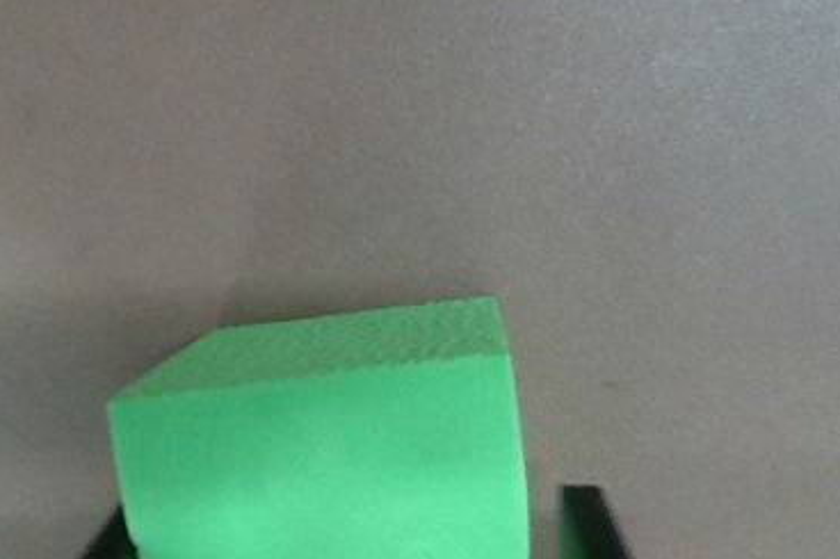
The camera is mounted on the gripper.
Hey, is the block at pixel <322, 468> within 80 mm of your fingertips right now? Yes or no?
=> yes
